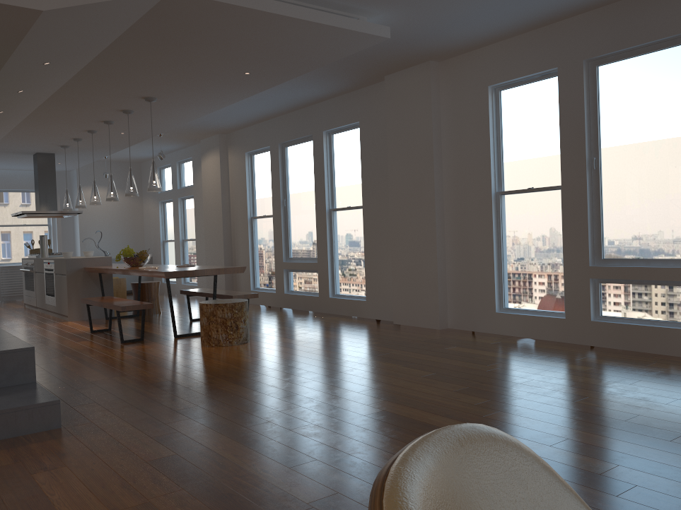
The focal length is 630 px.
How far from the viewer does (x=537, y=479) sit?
0.78m

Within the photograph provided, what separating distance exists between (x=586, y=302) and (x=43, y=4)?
14.4 ft

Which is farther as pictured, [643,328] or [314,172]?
[314,172]

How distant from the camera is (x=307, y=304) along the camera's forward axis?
8.45m

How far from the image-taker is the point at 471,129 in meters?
6.04

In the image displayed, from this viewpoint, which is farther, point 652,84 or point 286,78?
point 286,78

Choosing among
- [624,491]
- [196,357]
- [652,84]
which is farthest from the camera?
[196,357]

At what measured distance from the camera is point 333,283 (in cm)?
805

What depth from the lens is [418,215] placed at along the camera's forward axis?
6488mm

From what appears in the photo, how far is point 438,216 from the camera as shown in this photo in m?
6.32

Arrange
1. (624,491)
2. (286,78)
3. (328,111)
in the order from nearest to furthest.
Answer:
1. (624,491)
2. (286,78)
3. (328,111)

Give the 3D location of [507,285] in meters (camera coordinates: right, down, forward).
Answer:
(1.57, 0.29, 5.88)

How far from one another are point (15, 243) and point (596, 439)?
12.2 metres

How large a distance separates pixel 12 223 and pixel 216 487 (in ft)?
38.3

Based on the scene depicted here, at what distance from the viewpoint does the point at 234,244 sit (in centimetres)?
1004

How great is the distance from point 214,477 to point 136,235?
11.3m

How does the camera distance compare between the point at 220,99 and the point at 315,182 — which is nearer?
the point at 220,99

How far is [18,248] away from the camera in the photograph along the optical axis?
40.7 feet

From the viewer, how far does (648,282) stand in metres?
4.80

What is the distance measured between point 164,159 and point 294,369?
338 inches

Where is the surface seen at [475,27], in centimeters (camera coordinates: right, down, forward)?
(115, -193, 531)

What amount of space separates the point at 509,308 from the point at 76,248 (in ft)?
31.9

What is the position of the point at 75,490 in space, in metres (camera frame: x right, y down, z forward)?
(-1.05, 0.94, 2.50)
